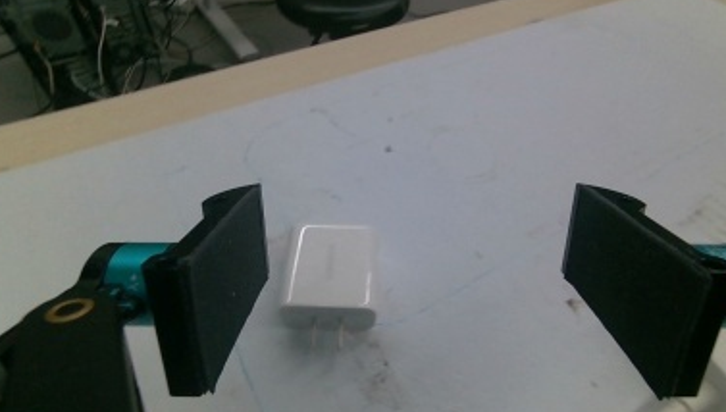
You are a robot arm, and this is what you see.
Q1. Give the range difference of point (247, 49) relative to the white charger at (328, 272).
[A] 58.0 centimeters
[B] 269.6 centimeters
[C] 581.4 centimeters
[D] 125.0 centimeters
A1. [D]

Q2. Depth to point (29, 97), please.
[A] 70.0 centimeters
[B] 130.0 centimeters
A2. [B]

Q3. how much further is point (230, 8) than point (443, 403) from the cam
[A] 149.4 centimeters
[B] 104.2 centimeters
A3. [A]

Q4. Tell me whether point (351, 208) is closer to the camera than point (27, 87).
[A] No
[B] Yes
A4. [B]

Q5. Let me know the depth of point (2, 276).
[A] 32.8 centimeters
[B] 15.6 centimeters
[C] 22.6 centimeters
[D] 10.7 centimeters
A5. [C]

